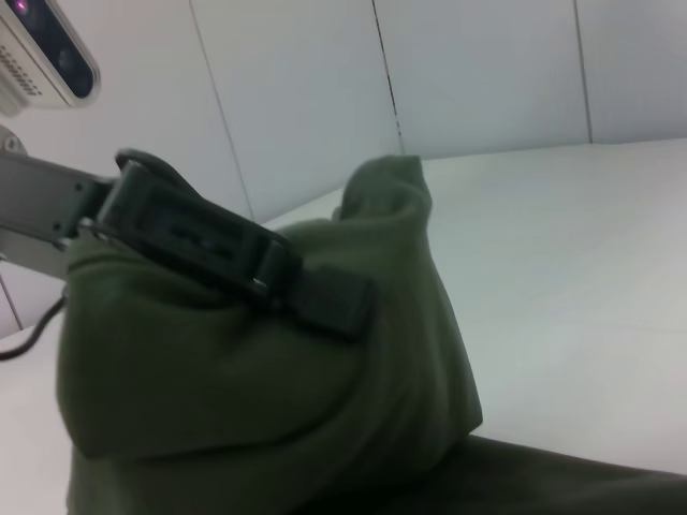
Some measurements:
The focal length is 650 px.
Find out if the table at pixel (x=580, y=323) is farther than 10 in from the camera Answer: Yes
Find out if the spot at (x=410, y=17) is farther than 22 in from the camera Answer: Yes
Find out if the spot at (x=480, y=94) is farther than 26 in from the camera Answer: Yes
